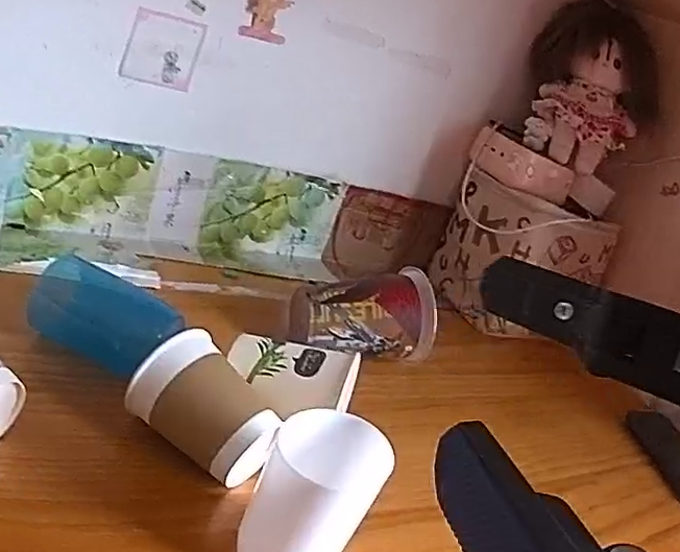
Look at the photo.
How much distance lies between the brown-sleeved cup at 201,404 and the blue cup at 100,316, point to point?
About 0.112 m
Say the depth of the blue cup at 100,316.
About 0.418 m
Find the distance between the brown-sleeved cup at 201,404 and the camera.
About 0.360 m
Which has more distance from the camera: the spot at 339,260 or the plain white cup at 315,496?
The spot at 339,260
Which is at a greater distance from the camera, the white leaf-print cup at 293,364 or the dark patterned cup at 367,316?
The dark patterned cup
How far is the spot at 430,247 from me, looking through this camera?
About 0.834 m
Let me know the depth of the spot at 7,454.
About 0.328 m
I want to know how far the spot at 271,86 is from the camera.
About 0.635 m
